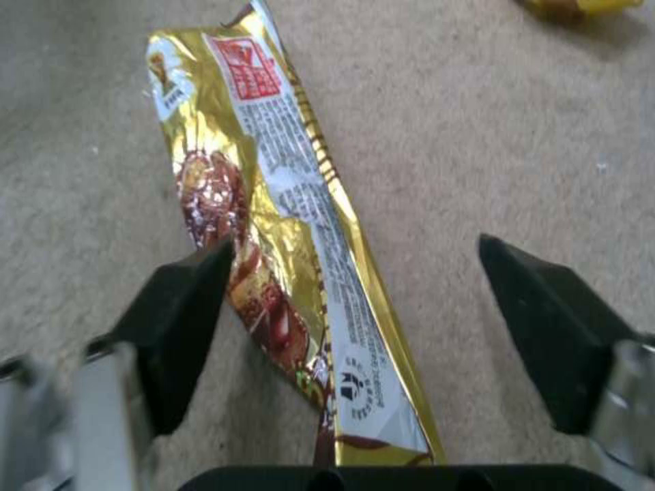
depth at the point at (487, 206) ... 220 millimeters
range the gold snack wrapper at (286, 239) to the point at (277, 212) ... 12 millimeters
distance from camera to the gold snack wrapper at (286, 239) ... 161 millimeters
